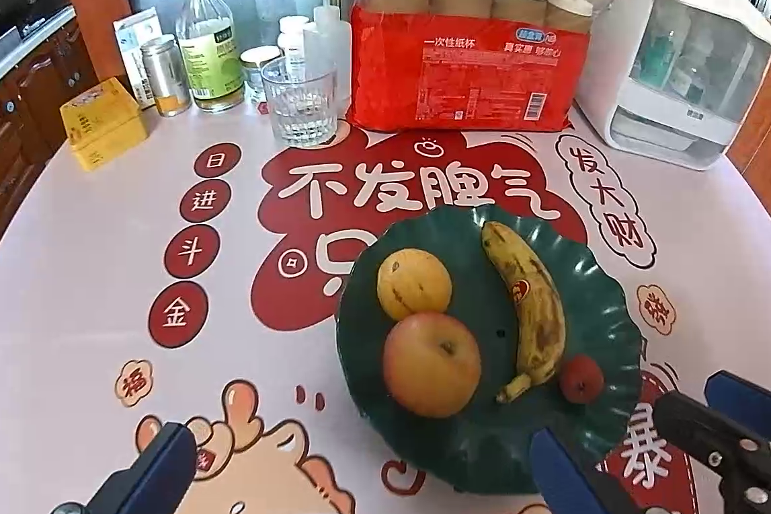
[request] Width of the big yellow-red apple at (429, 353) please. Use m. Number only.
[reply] 0.060
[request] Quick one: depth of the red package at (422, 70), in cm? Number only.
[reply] 36.8
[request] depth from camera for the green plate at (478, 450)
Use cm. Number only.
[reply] 25.2
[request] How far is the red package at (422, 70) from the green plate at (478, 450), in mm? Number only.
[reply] 356
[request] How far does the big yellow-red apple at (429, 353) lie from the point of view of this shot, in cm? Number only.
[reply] 23.5
